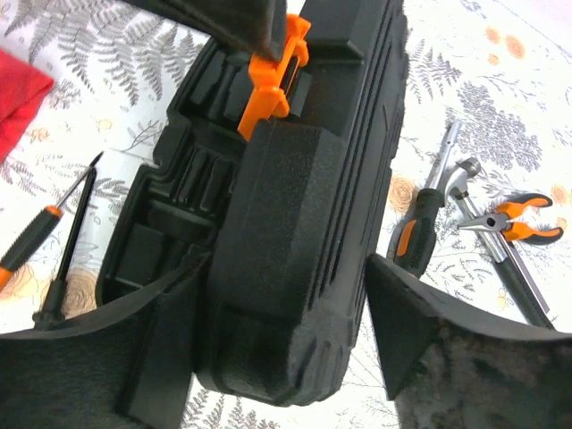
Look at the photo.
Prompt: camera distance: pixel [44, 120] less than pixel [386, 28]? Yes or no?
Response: No.

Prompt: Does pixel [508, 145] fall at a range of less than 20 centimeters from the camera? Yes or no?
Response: No.

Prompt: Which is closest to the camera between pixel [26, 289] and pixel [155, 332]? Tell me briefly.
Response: Looks like pixel [155, 332].

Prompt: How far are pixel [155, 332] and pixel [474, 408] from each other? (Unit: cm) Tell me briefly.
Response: Close to 7.6 centimeters.

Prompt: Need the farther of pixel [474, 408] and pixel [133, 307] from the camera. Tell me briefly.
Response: It's pixel [133, 307].

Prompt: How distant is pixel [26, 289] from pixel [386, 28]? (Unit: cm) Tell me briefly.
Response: They're about 26.2 centimeters apart.

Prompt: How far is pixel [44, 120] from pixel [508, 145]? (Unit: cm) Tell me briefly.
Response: It comes to 46.8 centimeters.

